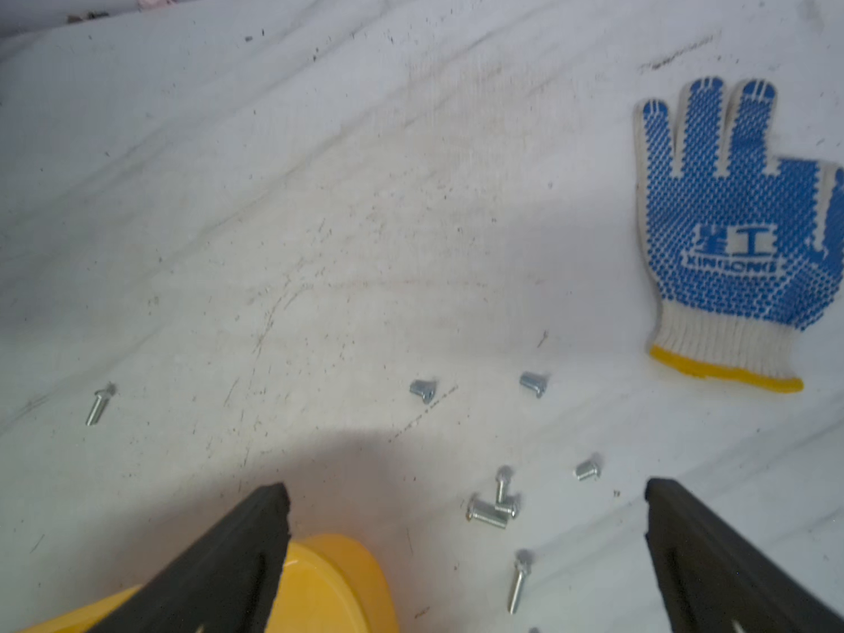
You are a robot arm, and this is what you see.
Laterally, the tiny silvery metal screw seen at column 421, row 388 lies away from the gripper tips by 2.8 cm left.
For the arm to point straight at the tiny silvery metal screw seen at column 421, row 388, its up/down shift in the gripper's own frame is 7.8 cm down.
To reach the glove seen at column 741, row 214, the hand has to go right.
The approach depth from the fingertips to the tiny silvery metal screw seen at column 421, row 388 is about 13.3 cm.
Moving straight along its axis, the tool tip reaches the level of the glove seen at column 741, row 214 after 17.4 cm.
